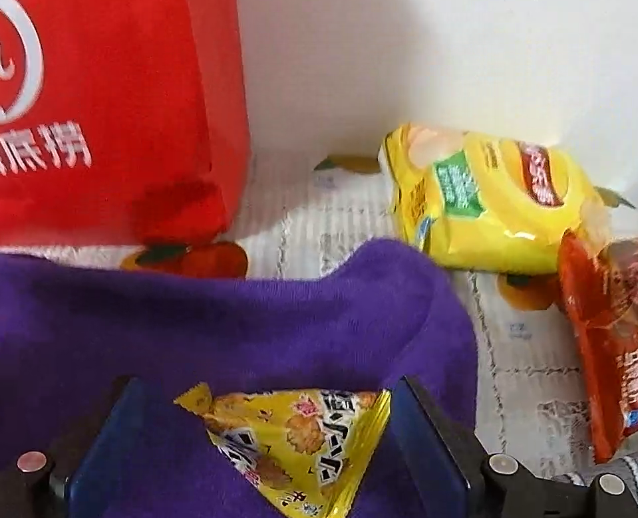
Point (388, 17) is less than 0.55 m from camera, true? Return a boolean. true
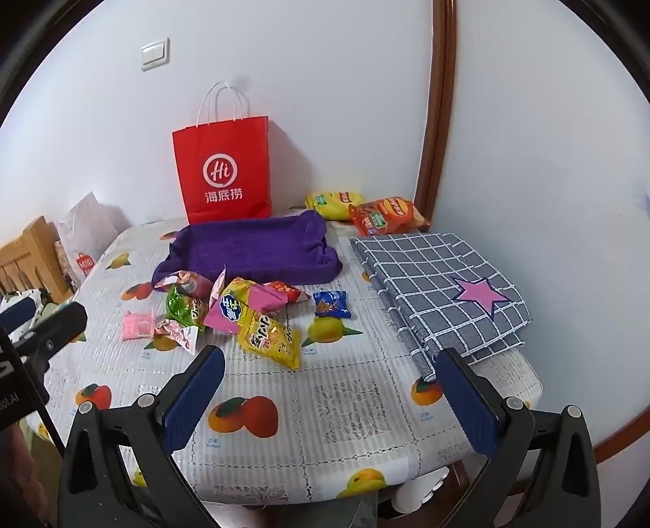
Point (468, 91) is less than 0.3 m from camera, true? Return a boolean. false
